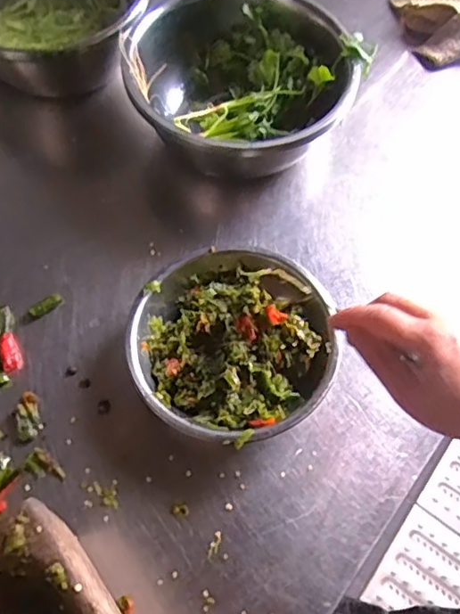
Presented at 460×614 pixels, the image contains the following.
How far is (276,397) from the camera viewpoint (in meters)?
0.498

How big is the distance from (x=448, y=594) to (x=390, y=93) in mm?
1023

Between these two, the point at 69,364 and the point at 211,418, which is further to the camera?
the point at 69,364

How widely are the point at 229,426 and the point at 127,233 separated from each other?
249 mm

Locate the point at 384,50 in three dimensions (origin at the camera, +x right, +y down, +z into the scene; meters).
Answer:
(0.203, -0.337, 0.749)

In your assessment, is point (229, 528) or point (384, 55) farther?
point (384, 55)

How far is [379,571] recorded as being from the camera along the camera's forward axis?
120.0 centimetres

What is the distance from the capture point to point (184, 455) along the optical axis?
1.679ft

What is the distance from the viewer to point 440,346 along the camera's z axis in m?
0.347

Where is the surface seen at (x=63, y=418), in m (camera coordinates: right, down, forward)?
(-0.151, 0.101, 0.526)

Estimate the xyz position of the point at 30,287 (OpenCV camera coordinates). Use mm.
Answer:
(-202, -20, 587)

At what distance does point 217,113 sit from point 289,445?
0.370 meters

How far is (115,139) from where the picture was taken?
72.5 centimetres

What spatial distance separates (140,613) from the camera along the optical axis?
45.7 cm

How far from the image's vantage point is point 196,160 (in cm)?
64.6

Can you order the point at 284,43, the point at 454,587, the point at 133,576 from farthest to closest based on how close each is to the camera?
the point at 454,587, the point at 284,43, the point at 133,576

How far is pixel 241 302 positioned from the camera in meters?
0.514

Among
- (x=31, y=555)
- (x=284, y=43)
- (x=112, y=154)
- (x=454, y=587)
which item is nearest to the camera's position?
(x=31, y=555)

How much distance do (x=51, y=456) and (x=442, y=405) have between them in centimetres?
33.5

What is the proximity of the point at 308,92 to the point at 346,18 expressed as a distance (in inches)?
8.36

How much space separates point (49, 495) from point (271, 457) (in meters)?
0.194

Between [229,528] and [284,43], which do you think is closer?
[229,528]

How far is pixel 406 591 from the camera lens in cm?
117.7
